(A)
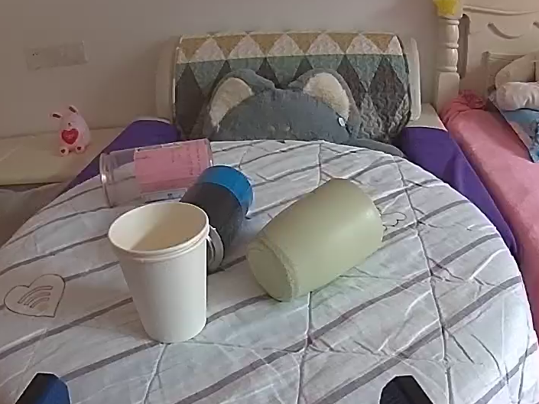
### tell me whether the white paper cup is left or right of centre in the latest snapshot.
left

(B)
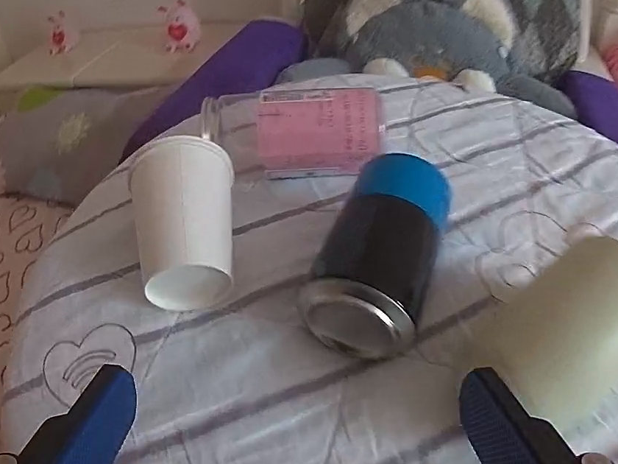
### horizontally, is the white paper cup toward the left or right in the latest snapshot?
left

